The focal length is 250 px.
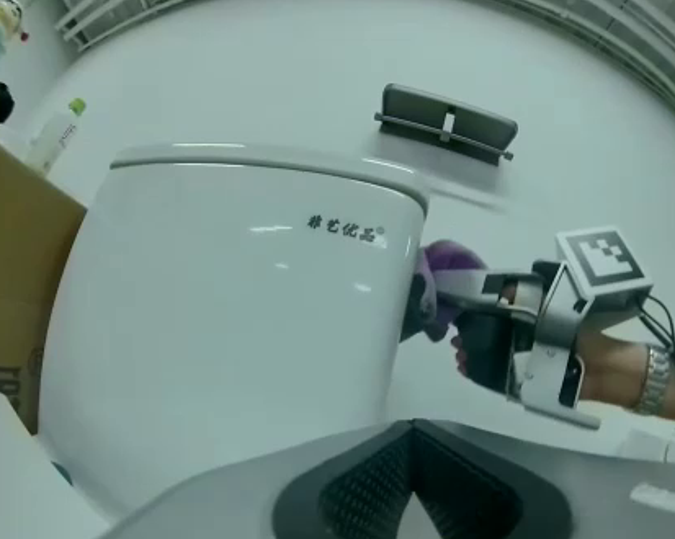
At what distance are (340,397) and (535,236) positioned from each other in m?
0.507

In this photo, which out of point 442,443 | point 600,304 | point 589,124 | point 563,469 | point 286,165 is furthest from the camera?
point 589,124

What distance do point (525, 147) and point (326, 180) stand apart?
612 millimetres

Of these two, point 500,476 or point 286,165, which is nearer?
point 500,476

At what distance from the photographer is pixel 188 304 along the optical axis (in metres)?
0.164

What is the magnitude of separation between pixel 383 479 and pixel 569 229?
61.9cm

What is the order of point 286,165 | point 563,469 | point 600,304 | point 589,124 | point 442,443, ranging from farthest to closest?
point 589,124
point 286,165
point 600,304
point 442,443
point 563,469

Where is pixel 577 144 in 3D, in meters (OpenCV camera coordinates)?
(0.669, -0.408, 0.471)

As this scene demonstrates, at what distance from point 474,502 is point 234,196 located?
0.221 metres

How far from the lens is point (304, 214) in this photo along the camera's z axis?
0.558 feet

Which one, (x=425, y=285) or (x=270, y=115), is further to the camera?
(x=270, y=115)

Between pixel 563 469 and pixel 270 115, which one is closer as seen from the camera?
pixel 563 469

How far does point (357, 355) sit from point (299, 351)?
0.034 metres

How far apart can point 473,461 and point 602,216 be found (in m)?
0.730

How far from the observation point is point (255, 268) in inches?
6.42

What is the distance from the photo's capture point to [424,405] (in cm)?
33.3

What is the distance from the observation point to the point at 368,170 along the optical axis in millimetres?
176

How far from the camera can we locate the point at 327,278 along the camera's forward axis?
0.503ft

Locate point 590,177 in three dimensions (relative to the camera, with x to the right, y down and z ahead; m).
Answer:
(0.662, -0.287, 0.431)

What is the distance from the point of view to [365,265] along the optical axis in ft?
0.501

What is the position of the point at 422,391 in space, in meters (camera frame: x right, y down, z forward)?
(0.128, 0.194, 0.342)

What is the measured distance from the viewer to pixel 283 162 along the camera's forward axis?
18.8 cm

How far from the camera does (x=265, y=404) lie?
13.5 centimetres
